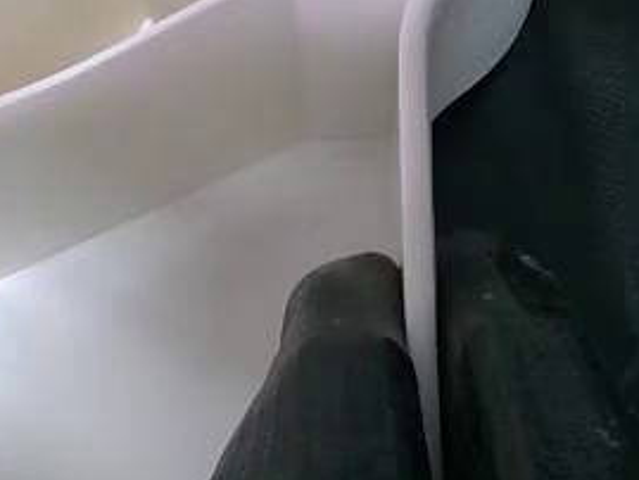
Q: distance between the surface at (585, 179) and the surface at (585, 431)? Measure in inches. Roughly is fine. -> 3 inches
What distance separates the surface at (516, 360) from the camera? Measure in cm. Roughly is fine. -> 7 centimetres
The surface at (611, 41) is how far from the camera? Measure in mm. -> 148 millimetres
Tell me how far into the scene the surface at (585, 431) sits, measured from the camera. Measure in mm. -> 61 millimetres
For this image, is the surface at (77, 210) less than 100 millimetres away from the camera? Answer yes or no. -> No
